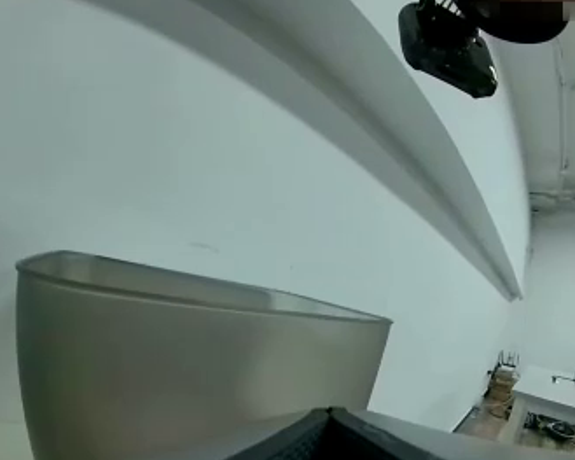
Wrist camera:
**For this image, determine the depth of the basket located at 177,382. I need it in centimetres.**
about 13.1 cm

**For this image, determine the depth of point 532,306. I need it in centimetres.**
about 290.9 cm

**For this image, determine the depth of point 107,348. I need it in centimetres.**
about 11.2 cm

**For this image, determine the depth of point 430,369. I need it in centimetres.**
about 98.7 cm

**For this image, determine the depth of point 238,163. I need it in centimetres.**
about 43.3 cm

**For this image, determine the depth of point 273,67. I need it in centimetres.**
about 47.4 cm

